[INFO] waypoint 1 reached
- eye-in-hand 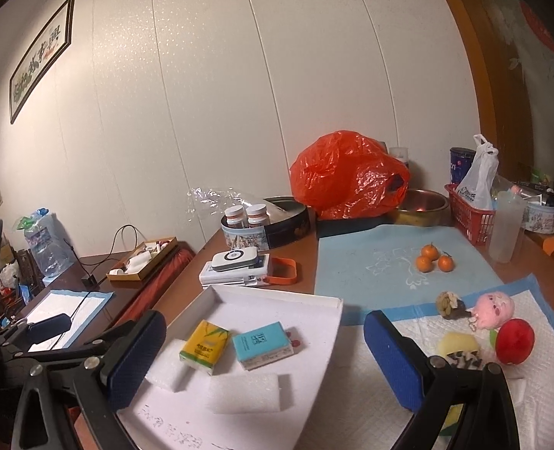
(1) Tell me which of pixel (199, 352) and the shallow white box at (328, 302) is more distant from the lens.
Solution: shallow white box at (328, 302)
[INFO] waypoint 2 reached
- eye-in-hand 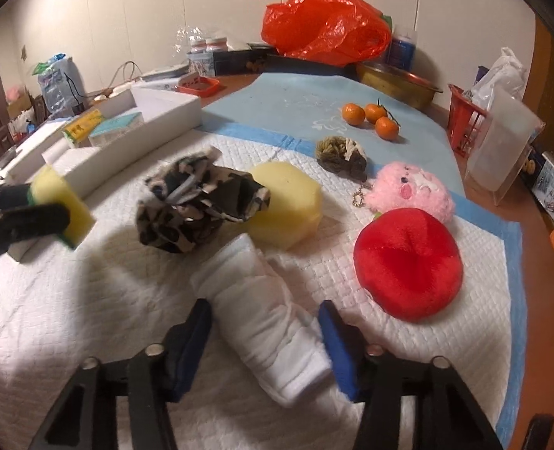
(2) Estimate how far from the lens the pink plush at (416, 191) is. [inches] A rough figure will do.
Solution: 6
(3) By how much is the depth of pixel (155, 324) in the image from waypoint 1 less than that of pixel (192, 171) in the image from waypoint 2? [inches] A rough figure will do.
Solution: 1
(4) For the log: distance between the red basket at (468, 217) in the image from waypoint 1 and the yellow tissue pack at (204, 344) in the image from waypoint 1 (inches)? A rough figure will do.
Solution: 24
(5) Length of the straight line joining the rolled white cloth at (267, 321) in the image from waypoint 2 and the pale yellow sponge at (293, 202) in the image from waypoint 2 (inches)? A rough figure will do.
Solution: 3
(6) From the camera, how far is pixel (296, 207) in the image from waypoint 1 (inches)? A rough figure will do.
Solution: 30
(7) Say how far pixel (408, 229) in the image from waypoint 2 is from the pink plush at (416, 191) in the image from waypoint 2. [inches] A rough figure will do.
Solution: 2
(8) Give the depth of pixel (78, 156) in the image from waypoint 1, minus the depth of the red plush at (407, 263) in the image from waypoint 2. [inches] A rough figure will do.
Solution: 31
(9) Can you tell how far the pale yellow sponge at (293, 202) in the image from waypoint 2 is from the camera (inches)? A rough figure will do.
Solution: 6
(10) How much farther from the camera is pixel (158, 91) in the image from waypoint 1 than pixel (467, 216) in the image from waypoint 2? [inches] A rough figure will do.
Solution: 21
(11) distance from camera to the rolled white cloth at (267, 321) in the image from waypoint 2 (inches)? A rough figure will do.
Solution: 4
